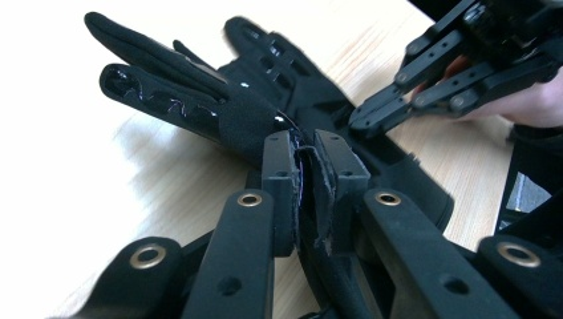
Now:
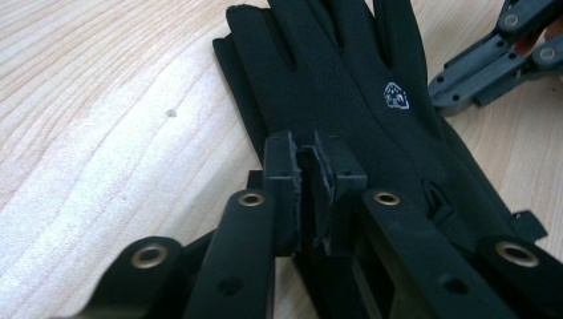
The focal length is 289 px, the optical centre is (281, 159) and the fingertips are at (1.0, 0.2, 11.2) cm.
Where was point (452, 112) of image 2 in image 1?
[365, 133]
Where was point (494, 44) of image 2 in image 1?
[391, 91]
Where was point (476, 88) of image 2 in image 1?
[379, 118]
